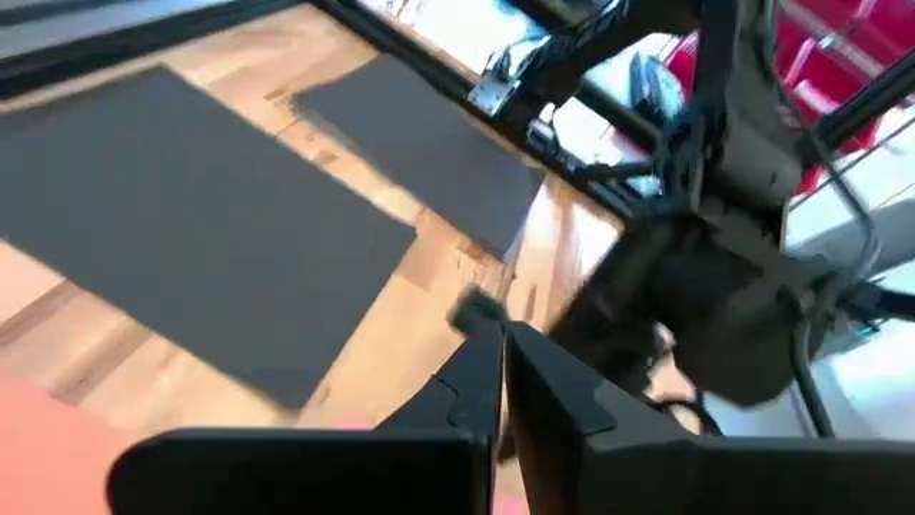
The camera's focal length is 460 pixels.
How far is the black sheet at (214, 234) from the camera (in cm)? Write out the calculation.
Real size ≈ 30.1 cm
Opposite edges: (20, 113), (357, 324)
Apparent size = √((357 − 20)² + (324 − 113)²) = 398 px
Depth = focal length × real size ÷ apparent size = 460 × 30.1 ÷ 398 = 34.8 cm
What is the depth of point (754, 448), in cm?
3.4
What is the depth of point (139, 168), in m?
0.37
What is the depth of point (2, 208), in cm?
30.2
